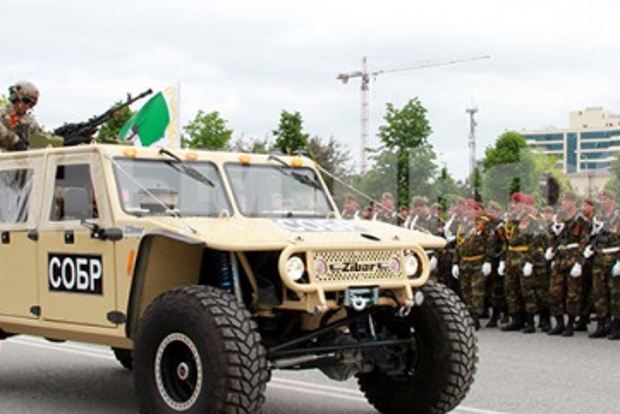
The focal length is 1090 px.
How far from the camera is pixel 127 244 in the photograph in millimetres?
7629

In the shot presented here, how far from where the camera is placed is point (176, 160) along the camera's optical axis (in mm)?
8314

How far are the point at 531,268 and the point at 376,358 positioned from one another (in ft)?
27.6

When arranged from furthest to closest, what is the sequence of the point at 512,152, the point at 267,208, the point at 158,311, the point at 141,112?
the point at 512,152, the point at 141,112, the point at 267,208, the point at 158,311

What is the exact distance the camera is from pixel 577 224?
15.8 m

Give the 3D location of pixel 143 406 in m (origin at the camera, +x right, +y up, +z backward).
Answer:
(-1.08, -1.29, -7.11)

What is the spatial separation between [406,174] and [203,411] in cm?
3768

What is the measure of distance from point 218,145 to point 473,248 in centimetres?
2389

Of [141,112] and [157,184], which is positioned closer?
[157,184]

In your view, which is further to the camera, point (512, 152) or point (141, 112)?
point (512, 152)

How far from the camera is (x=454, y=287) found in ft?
59.1

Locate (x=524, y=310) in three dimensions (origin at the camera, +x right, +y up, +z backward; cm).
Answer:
(315, -151, -1617)

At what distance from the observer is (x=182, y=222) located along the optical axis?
7.42 metres

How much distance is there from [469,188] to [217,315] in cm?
4132

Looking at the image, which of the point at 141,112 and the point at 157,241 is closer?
the point at 157,241

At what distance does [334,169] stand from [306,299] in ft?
121

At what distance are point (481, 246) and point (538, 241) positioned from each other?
1.08m

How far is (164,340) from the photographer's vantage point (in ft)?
23.0

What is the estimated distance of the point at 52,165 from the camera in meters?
8.57

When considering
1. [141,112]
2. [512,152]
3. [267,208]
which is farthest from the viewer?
[512,152]

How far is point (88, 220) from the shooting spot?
315 inches

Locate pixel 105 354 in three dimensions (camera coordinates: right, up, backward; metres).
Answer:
(-2.17, -1.57, -11.64)

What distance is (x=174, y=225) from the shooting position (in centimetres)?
730
